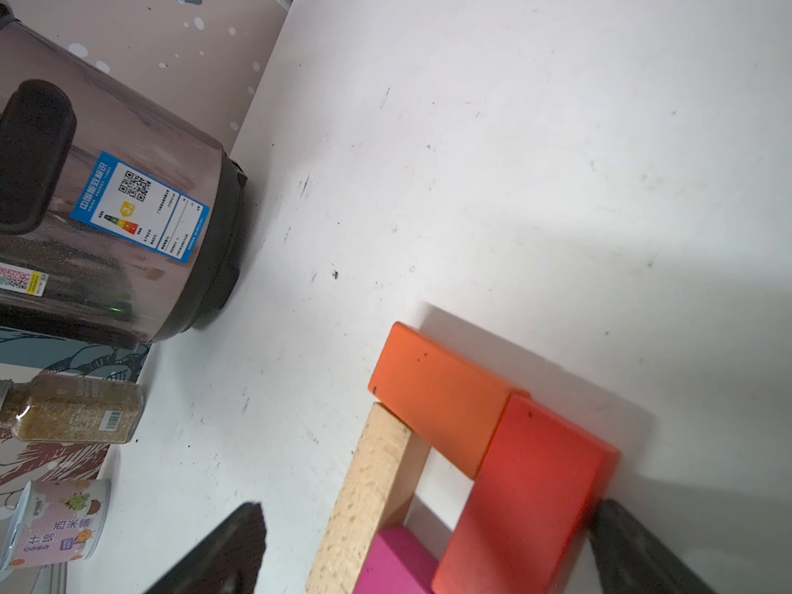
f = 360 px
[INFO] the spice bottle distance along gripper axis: 8.2 inches
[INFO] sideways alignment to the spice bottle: 14.1 inches to the left
